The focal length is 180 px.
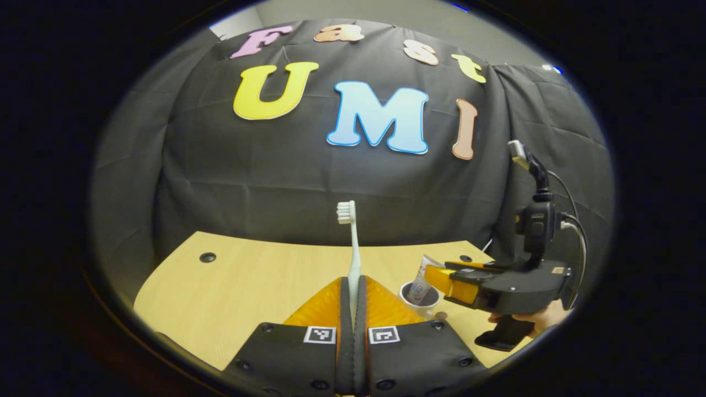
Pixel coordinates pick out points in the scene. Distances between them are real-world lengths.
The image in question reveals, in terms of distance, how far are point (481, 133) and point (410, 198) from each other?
0.55 metres

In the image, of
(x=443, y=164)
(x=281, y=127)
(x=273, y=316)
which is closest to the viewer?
(x=273, y=316)

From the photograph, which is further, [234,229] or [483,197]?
[483,197]

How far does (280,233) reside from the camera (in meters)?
0.66

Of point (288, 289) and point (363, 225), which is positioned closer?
point (288, 289)

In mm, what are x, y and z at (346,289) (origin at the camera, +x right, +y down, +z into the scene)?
(-6, 71, 114)

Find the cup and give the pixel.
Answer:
(424, 304)

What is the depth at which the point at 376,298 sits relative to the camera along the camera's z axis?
0.10 m

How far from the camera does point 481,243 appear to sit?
85.5 cm

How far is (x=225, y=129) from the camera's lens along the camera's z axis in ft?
1.65

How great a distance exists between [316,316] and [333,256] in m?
0.46

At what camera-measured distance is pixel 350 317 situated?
82mm

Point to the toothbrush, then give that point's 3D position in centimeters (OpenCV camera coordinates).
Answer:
(355, 264), at (0.2, 6.1, 14.7)

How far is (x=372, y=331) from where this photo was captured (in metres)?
0.06

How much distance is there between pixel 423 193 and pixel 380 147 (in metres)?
0.28

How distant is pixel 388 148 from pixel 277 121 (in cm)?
43.6

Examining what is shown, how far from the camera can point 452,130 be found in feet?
1.97

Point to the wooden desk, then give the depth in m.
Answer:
(249, 280), 0.337 m

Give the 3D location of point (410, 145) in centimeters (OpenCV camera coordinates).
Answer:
(22.4, -26.0, 63.7)

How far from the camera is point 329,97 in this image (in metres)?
0.54

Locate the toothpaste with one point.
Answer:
(420, 281)
